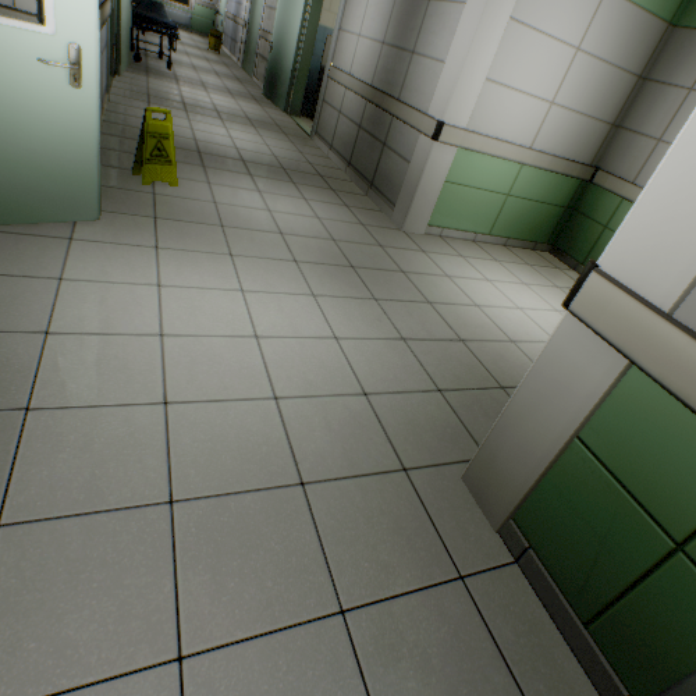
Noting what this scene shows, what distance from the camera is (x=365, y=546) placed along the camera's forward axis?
5.66 ft

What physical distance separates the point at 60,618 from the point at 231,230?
290 cm

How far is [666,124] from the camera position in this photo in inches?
177

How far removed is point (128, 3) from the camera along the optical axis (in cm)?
708

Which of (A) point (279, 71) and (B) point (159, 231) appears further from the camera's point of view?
(A) point (279, 71)

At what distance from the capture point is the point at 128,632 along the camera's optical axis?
1314 mm

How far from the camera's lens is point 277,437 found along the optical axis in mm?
2026

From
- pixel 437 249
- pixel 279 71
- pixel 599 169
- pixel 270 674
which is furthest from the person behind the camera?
pixel 279 71

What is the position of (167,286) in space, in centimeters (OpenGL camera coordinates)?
(-110, 38, -273)

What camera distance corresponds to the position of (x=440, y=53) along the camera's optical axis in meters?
4.23

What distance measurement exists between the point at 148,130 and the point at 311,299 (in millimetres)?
2138

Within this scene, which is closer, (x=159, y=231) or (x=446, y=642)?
(x=446, y=642)

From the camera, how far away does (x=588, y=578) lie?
1.58 meters

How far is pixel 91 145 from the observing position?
2760 mm

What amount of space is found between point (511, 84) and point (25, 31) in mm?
3918

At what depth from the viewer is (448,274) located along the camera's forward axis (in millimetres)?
4183

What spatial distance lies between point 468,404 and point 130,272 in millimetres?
2197

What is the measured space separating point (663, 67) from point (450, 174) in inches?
99.3

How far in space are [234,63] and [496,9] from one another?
1168 centimetres

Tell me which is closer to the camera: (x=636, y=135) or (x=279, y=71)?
(x=636, y=135)

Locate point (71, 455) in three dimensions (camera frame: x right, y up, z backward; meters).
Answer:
(-1.02, -0.39, -1.69)

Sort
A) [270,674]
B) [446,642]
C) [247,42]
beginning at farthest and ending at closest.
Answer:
[247,42]
[446,642]
[270,674]

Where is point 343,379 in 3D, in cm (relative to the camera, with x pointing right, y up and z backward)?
(-2, -17, -249)
